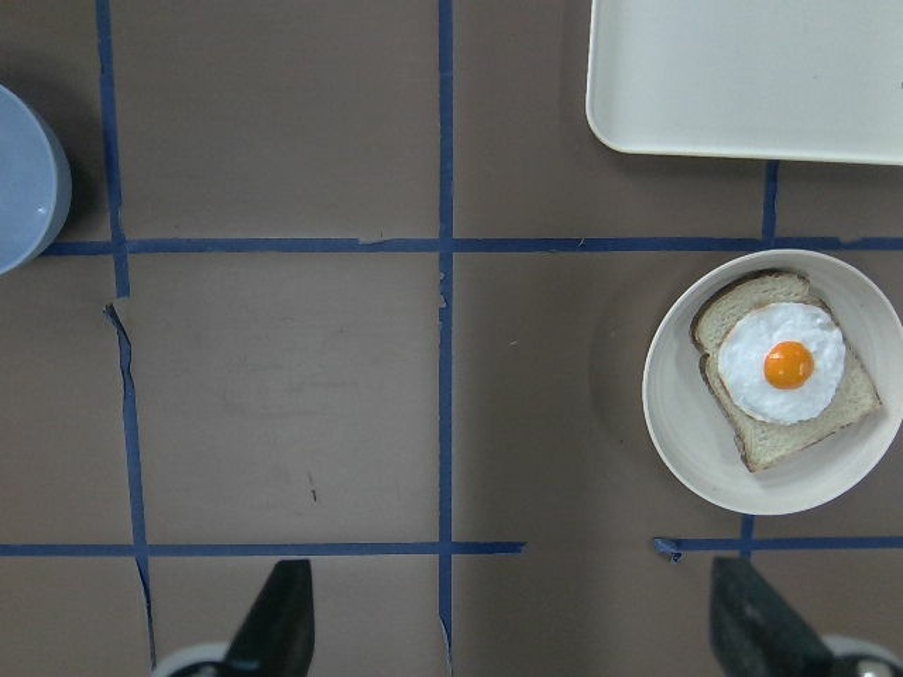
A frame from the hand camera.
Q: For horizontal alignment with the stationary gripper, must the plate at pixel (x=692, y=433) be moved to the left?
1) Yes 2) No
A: 1
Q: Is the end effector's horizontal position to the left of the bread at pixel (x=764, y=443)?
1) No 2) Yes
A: 2
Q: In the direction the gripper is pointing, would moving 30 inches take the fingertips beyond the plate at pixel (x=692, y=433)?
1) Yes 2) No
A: 1
